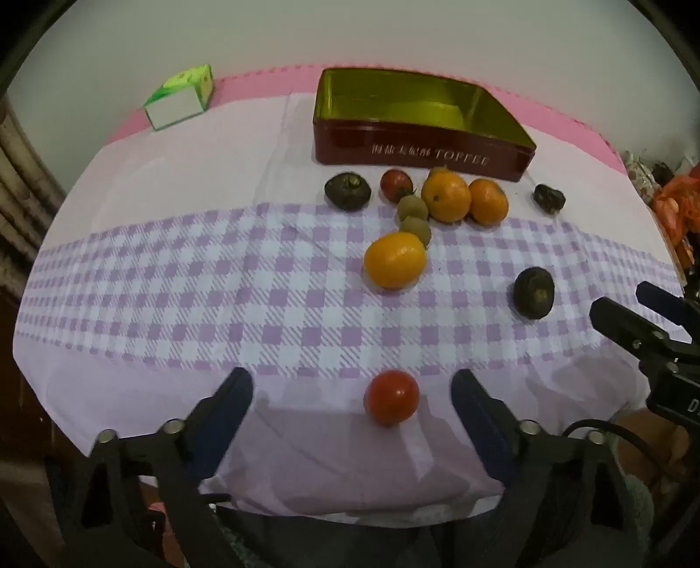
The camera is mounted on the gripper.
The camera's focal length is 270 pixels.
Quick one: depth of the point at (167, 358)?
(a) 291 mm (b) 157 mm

b

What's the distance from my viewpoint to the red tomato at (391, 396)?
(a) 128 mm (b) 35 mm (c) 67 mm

a

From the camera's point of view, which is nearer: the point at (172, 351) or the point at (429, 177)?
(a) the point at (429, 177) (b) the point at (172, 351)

b

